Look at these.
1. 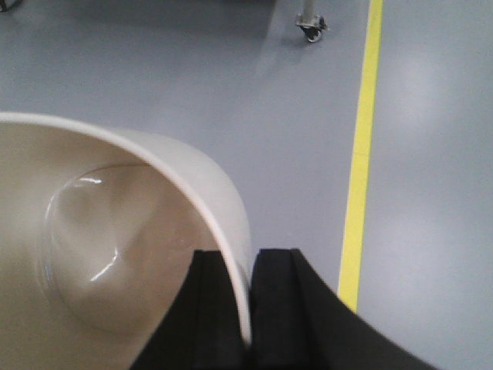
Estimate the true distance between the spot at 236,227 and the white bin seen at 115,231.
9.2 centimetres
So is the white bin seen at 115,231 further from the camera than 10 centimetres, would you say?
yes
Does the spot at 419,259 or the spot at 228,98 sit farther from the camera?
the spot at 228,98
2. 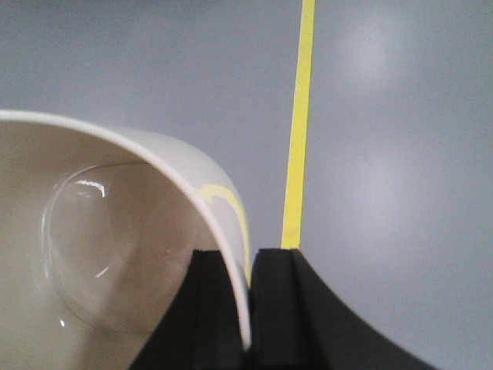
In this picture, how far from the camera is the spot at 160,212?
18.9 centimetres
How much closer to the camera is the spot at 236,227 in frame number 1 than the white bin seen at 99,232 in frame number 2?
4.4 centimetres
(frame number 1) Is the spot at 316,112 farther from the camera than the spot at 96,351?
yes
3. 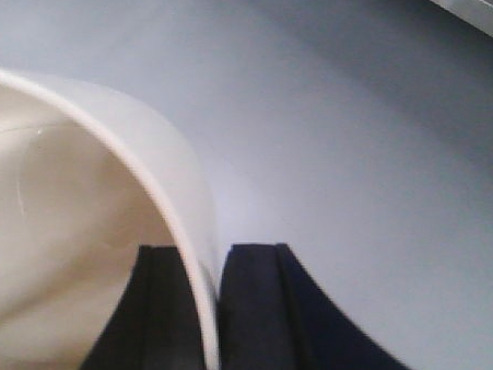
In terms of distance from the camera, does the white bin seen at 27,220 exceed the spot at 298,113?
no
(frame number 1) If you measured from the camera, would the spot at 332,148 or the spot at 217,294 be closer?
the spot at 217,294
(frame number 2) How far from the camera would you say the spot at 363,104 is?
140.5 centimetres
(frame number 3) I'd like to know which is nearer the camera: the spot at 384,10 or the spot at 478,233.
the spot at 478,233
